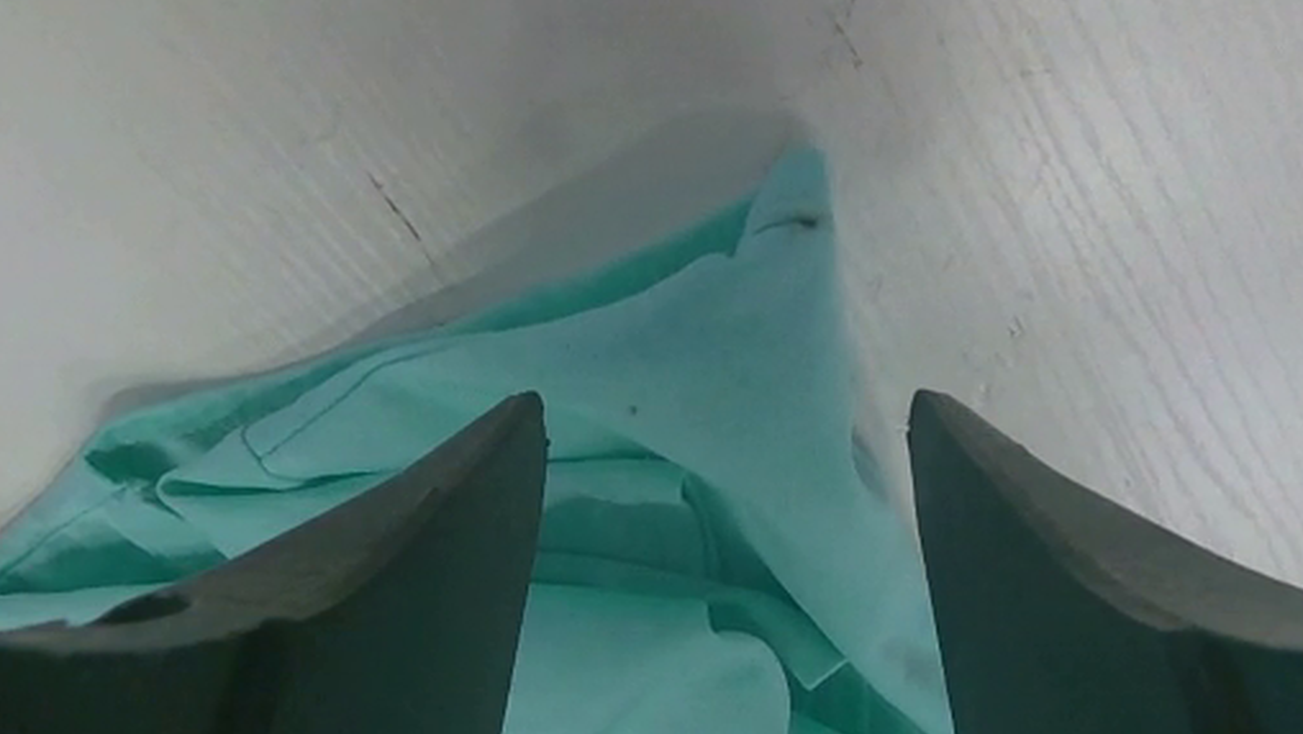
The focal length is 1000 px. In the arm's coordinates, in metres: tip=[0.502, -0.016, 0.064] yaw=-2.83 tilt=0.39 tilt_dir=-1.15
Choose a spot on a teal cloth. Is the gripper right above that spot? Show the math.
Teal cloth: pixel (727, 730)
Spot straight below the gripper: (730, 357)
Gap right in the image ≈ -0.002 m
Gap up in the image ≈ -0.084 m
Image right, in the arm's axes = (cos(yaw), sin(yaw)) = (cos(-2.83), sin(-2.83)) = (-0.952, -0.307)
Image up, in the arm's axes = (-sin(yaw), cos(yaw)) = (0.307, -0.952)
Move = gap right × image right + gap up × image up = -0.002 × (-0.952, -0.307) + (-0.084) × (0.307, -0.952) = (-0.024, 0.081) m
Target = tip + move = (0.502, -0.016) + (-0.024, 0.081) = (0.478, 0.065) m
Distance to move = √((-0.024)² + 0.081²) = 0.084 m
Lined up (within 0.02 m)? 0.084 ≥ 0.02, so no
